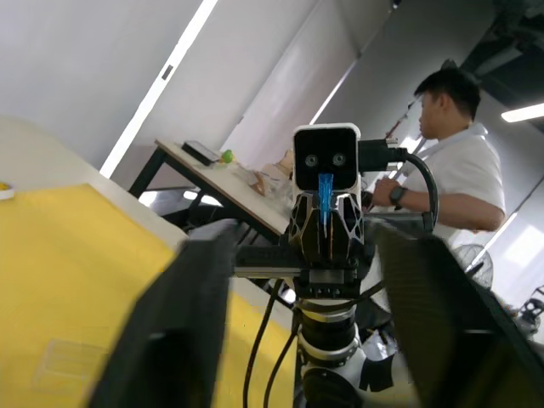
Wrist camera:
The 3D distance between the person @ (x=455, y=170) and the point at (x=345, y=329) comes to 98.6 centimeters.
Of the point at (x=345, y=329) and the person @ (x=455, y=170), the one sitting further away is the person @ (x=455, y=170).
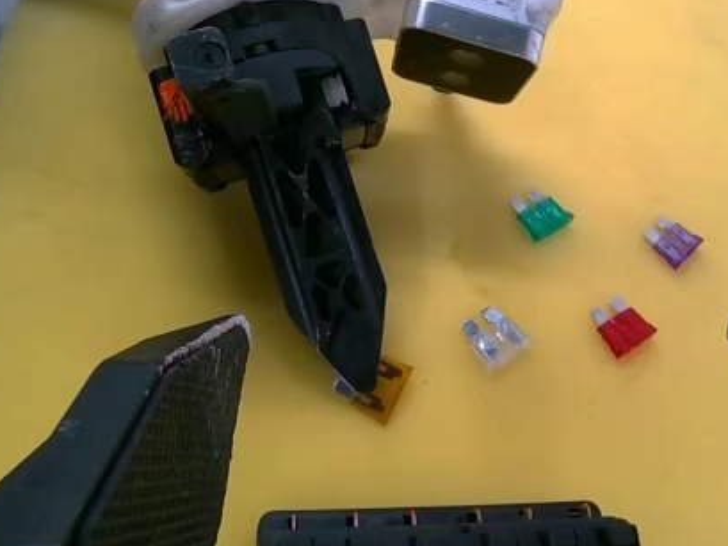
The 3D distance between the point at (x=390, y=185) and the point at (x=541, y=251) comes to 6.0 centimeters.
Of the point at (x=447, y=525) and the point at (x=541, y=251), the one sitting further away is the point at (x=541, y=251).
